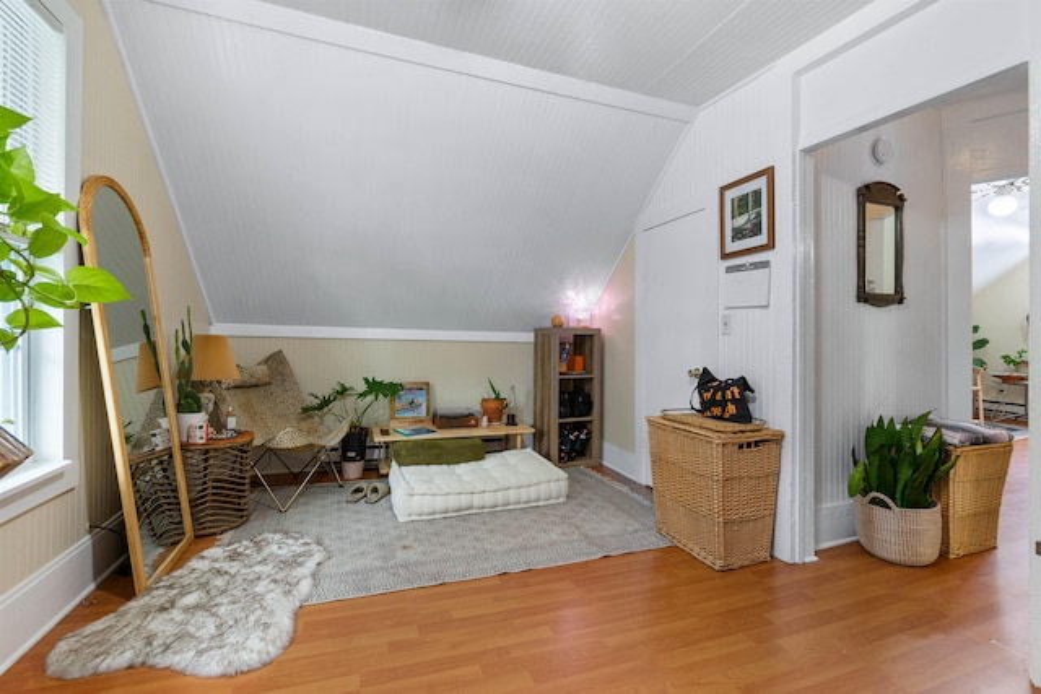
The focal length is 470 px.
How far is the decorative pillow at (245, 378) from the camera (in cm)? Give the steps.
Endpoints: (220, 383), (270, 378)
Physical size ≈ 37.1 cm
Apparent size = √((270 - 220)² + (383 - 378)²) = 50 px
Distance = focal length · physical size / apparent size = 470 · 37.1 / 50 = 348.7 cm
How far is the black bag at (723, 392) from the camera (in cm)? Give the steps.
Endpoints: (694, 388), (751, 402)
Physical size ≈ 31.4 cm
Apparent size = √((751 - 694)² + (402 - 388)²) = 59 px
Distance = focal length · physical size / apparent size = 470 · 31.4 / 59 = 250.1 cm
